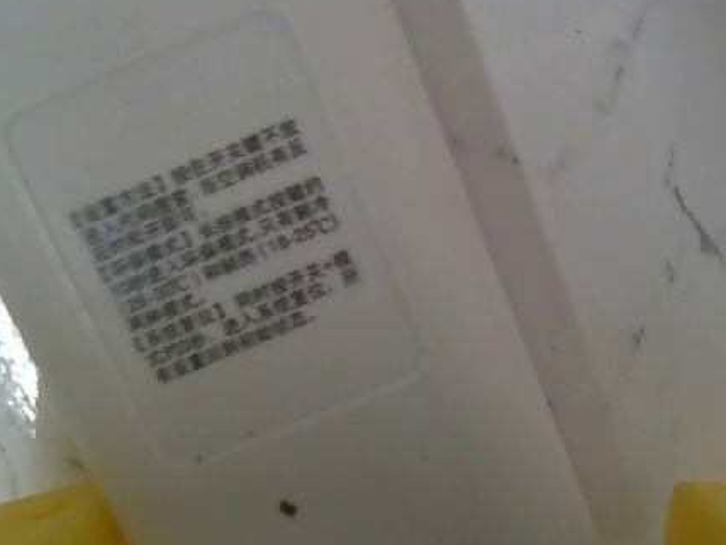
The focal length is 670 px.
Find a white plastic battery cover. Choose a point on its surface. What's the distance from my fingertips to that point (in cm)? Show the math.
Where the fingertips would meet: at (406, 511), depth ≈ 9.3 cm
White plastic battery cover: at (139, 44), depth ≈ 6.8 cm
Forward = object depth − fingertip depth = 6.8 − 9.3 = -2.5 cm
Right of the fingertips ≈ -2.7 cm
Down from the fingertips ≈ -5.7 cm
Total distance = √(forward² + right² + down²) = √((-2.5)² + (-2.7)² + (-5.7)²) = 6.8 cm
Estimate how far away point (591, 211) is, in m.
0.090
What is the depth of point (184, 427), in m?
0.074
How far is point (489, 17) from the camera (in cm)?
8.5
